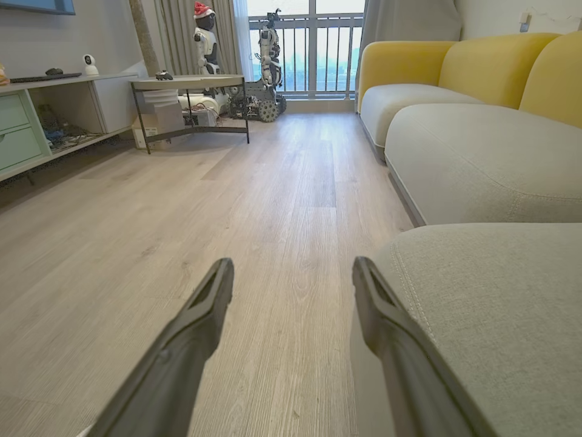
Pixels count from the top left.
Operator: From the camera, how far is the spot at pixel [442, 270]? Round it. Answer in a sentence.
Robot: The z-distance from the camera to the spot at pixel [442, 270] is 0.34 meters.
Operator: Tell me how far into the scene the spot at pixel [265, 249] sits, measured from the camera. Round it. Answer in a sentence.
Robot: The photo places the spot at pixel [265, 249] at a depth of 1.02 meters.
Operator: I want to know how far the spot at pixel [173, 142] is from the camera. Round it. Answer in a sentence.
Robot: From the viewpoint of this photo, the spot at pixel [173, 142] is 2.39 meters away.
Operator: Can you tell how far the spot at pixel [550, 381] is from the camera? Round it. Answer in a sentence.
Robot: The depth at the spot at pixel [550, 381] is 0.21 meters.
